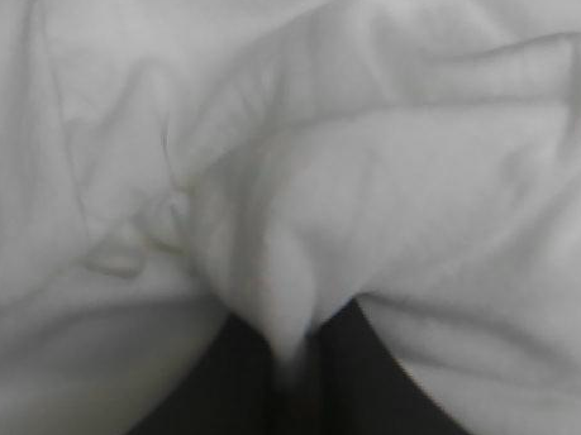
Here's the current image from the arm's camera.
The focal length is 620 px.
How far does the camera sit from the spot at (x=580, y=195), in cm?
About 12.1 centimetres from the camera.
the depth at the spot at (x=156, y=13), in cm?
The spot at (x=156, y=13) sits about 13.7 centimetres away.
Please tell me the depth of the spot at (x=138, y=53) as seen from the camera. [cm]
About 13.6 centimetres from the camera.
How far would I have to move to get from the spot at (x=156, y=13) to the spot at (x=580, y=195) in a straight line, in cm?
Approximately 9.6 centimetres.
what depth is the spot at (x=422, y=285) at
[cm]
Looks like 11.9 centimetres.
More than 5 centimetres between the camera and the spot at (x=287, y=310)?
Yes.
